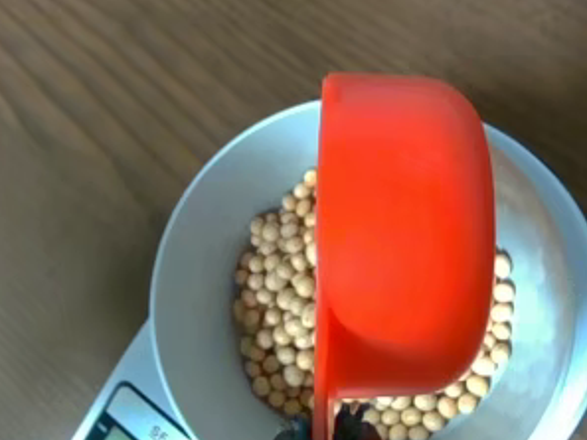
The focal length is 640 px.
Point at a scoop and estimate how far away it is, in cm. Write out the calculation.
Location: (404, 243)
Edge pixels: (318, 274), (491, 278)
Size in pixels = √((491 − 318)² + (278 − 274)²) = 173 px
Actual size ≈ 2.6 cm
Depth = focal length × actual size ÷ size in pixels = 640 × 2.6 ÷ 173 = 9.6 cm
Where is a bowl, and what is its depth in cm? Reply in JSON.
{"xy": [242, 184], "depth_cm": 20.5}
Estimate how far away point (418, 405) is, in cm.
20.7
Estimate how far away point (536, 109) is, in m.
0.252
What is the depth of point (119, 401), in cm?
26.1
